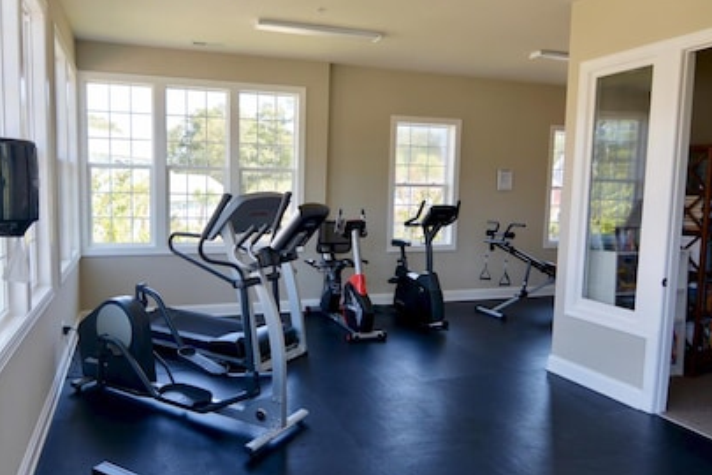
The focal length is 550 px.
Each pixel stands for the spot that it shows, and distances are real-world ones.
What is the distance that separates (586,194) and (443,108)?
3295 mm

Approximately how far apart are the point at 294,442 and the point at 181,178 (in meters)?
3.73

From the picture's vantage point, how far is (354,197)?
22.7 ft

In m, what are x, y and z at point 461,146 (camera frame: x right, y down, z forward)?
(1.36, -1.19, 7.44)

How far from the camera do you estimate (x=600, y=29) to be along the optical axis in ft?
13.8

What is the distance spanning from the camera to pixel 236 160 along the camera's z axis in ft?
20.3

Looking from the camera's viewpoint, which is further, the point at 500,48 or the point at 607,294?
the point at 500,48

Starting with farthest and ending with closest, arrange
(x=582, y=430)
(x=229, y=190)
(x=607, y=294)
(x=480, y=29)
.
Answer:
1. (x=229, y=190)
2. (x=480, y=29)
3. (x=607, y=294)
4. (x=582, y=430)

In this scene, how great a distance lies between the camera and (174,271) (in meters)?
6.03

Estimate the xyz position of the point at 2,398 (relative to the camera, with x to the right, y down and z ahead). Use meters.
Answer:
(-1.48, 0.67, 2.18)

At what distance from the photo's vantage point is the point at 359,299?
17.8 feet

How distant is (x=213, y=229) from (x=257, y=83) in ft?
11.3

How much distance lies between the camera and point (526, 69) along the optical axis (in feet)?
22.7

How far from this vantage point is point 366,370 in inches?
181

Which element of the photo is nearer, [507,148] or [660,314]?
[660,314]

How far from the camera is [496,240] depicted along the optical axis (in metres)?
7.49

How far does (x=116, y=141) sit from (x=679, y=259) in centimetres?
524

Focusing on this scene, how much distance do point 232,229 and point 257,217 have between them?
0.55 ft

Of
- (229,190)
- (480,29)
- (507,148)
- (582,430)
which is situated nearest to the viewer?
(582,430)

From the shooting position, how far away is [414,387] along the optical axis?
4237 mm

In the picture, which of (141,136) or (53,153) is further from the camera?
(141,136)

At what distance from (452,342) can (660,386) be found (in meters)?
1.99

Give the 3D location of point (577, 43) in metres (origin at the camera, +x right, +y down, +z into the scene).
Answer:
(1.67, -1.49, 4.41)
